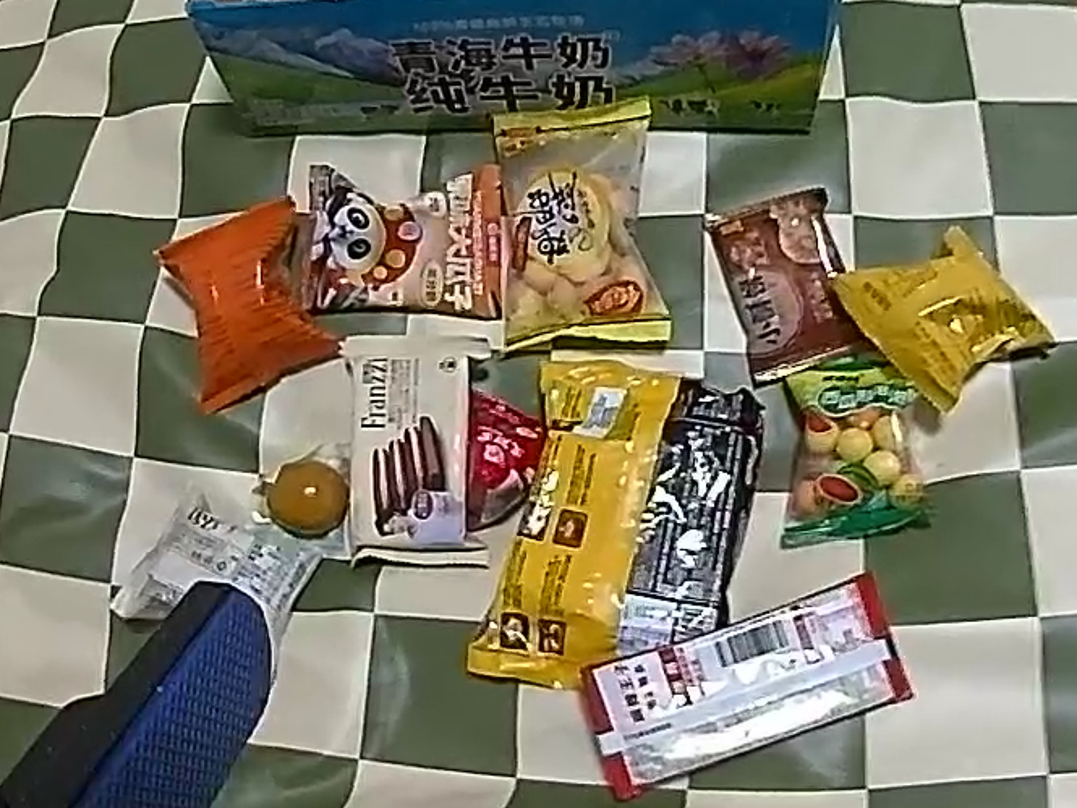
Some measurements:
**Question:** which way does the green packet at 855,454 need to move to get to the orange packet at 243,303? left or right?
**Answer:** left

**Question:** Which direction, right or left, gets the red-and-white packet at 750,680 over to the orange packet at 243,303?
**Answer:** left

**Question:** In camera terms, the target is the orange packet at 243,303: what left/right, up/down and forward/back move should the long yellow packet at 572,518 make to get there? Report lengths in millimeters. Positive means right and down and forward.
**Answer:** [-170, -95, 32]

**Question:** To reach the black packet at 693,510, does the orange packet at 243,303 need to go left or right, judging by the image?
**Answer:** right

